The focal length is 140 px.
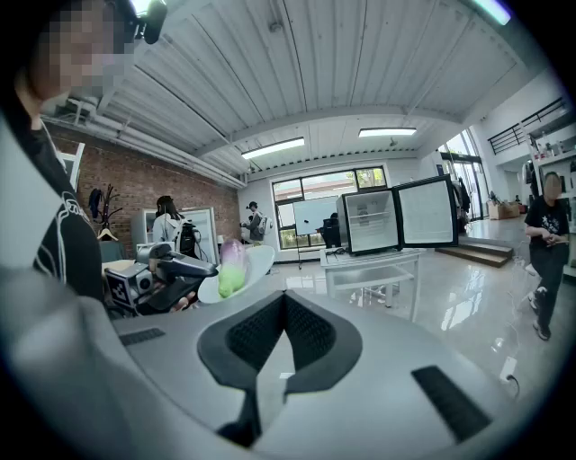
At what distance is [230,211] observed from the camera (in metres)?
3.808

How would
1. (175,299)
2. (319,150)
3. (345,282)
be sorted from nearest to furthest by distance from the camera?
(175,299) < (345,282) < (319,150)

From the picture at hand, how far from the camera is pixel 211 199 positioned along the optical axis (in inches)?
121.62

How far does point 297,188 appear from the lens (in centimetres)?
411.2

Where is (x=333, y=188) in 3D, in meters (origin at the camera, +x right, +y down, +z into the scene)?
(1.411, -1.203, 3.940)

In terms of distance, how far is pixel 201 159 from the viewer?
2.450m

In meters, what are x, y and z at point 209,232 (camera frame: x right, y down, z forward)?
(-1.039, 0.063, 1.668)

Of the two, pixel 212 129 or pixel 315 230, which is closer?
pixel 212 129

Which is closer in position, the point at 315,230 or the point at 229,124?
the point at 229,124

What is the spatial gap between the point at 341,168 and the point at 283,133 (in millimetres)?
2226

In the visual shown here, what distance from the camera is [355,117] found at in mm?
1737

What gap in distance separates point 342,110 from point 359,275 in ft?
7.911

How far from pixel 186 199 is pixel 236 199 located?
6.234ft

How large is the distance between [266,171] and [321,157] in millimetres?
1691

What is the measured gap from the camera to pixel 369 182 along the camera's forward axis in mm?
3681

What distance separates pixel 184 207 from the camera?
2262mm

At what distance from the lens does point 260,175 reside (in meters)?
4.034

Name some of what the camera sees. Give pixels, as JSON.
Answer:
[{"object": "plate", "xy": [254, 263]}]
